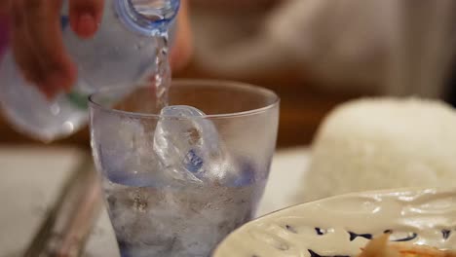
What is the distance between the camera and the ice cube at (x=190, y=145)? Tell me briefly.
42.2 centimetres, roughly.
Depth order question: does pixel (x=101, y=75) come after pixel (x=170, y=87) going away from the camera? (yes/no)
Yes.
What distance is pixel (x=209, y=158) from the camera at? Tell me briefly.
Maybe 42.3 centimetres.
Please tell me the depth of pixel (x=47, y=50) as seen from the camera. Tell me briefly.
52.0 centimetres or so.
How distant is the ice cube at (x=190, y=145) from pixel (x=170, y=87)? Tell me briefly.
I'd say 7.1 centimetres.
Give the 3D distance separating pixel (x=47, y=50) and pixel (x=209, y=158). Tell me briefly.
Around 13.6 centimetres.
